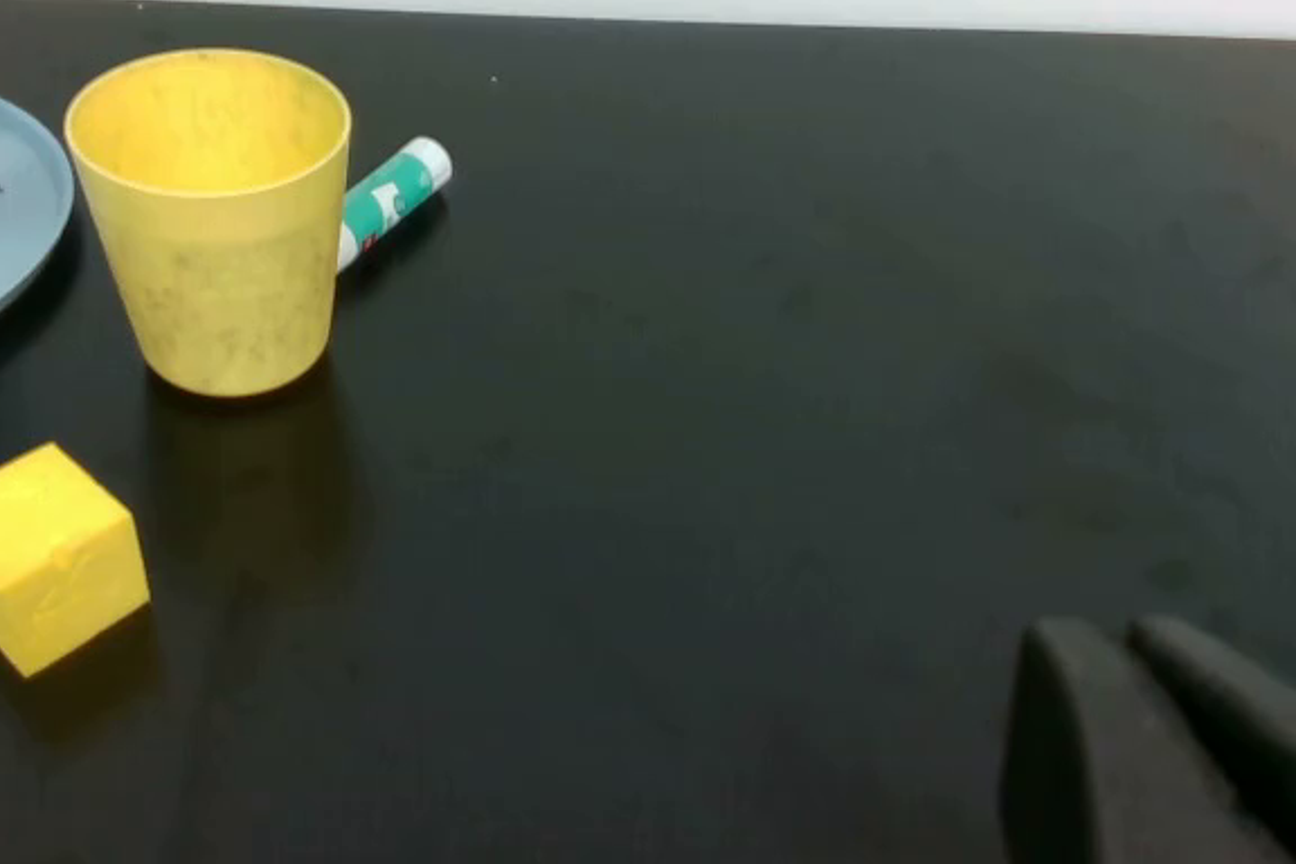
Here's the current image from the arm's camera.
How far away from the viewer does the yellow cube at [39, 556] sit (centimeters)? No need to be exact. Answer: 32
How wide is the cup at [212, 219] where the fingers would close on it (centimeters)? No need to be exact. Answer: 7
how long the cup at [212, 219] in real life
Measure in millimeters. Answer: 102
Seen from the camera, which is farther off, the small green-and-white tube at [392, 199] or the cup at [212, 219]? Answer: small green-and-white tube
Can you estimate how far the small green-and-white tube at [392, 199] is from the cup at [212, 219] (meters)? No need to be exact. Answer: 0.12
